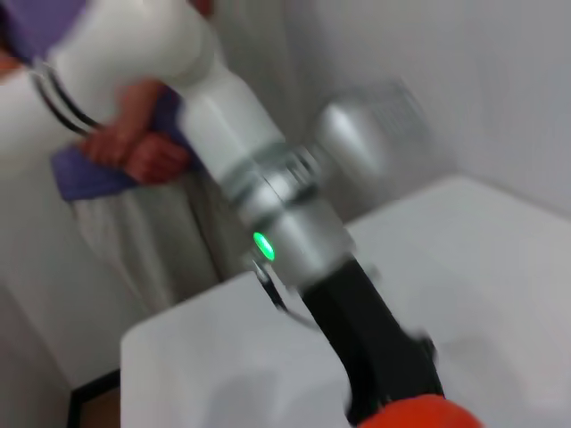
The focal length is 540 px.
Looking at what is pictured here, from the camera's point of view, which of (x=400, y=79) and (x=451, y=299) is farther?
(x=400, y=79)

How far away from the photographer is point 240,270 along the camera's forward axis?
1160 mm

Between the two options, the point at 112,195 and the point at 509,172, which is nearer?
the point at 509,172

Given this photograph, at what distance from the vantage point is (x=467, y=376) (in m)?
0.499

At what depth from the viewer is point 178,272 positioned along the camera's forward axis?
1112mm

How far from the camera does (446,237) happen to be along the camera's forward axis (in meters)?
0.713

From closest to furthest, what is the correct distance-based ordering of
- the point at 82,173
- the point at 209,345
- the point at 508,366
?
the point at 508,366 → the point at 209,345 → the point at 82,173

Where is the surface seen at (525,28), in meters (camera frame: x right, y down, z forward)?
(0.252, -0.203, 0.590)

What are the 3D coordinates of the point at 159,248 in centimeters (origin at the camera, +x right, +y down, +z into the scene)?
(-26.1, 6.5, 106.9)

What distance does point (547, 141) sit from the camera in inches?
24.92

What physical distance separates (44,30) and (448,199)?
66.4cm

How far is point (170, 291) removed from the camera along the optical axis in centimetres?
110.6

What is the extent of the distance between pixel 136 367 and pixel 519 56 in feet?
1.950

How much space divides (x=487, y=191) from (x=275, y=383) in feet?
1.380

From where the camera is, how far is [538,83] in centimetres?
60.8

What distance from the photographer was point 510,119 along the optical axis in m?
0.672

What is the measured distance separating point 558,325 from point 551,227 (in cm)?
17.9
